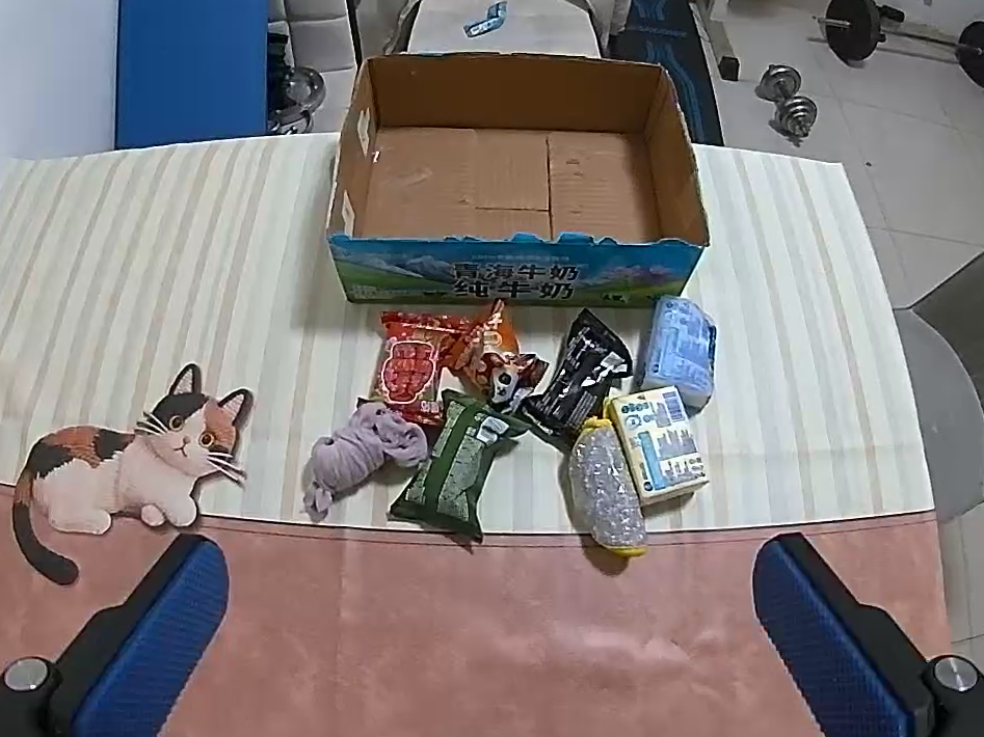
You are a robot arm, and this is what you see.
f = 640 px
Query: Tell me how wide the silvery sponge at (606, 493) is. Roughly is fine. Reply in plain English.
Result: It measures about 5 cm.
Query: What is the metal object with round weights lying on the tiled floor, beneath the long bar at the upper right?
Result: A dumbbell
Query: Guess the length of the yellow-blue pack at (658, 446). Roughly is fine. Reply in plain English.
Result: Probably 9 cm.
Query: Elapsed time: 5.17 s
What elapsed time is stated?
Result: 5.17 s
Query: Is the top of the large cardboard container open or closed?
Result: It is open.
Query: If you measured the silvery sponge at (606, 493) with a tape, what would you get along its longest side? Roughly is fine. Reply in plain English.
Result: Roughly 11 cm at its longest.
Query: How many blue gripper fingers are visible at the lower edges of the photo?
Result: There are two blue gripper fingers.
